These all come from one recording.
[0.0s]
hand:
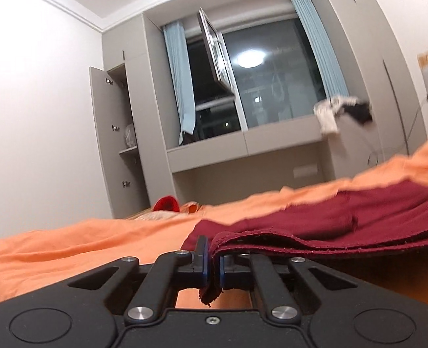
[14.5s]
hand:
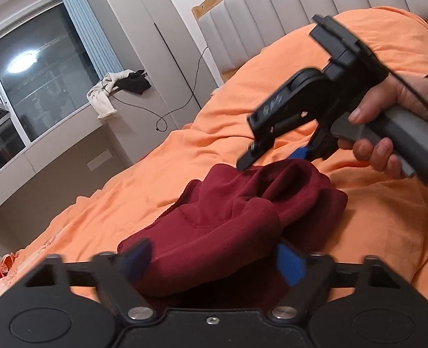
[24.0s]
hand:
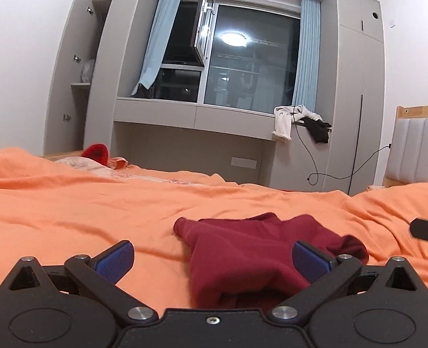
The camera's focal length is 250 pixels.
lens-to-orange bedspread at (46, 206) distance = 40 cm.
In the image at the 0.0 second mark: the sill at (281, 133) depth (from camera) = 198 cm.
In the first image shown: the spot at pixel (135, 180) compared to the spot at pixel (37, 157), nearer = The spot at pixel (37, 157).
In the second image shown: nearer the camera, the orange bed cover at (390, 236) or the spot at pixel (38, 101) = The orange bed cover at (390, 236).
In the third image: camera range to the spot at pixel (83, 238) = 31 cm.
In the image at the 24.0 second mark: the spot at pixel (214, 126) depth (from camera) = 198 cm.
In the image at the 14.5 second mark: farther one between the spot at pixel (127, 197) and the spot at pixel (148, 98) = The spot at pixel (148, 98).
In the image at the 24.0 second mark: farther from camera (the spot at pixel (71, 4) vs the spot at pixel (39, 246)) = The spot at pixel (71, 4).
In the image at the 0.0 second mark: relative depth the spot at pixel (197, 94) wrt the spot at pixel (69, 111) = 108 cm.
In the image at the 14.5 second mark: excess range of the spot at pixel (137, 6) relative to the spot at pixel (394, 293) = 169 cm.
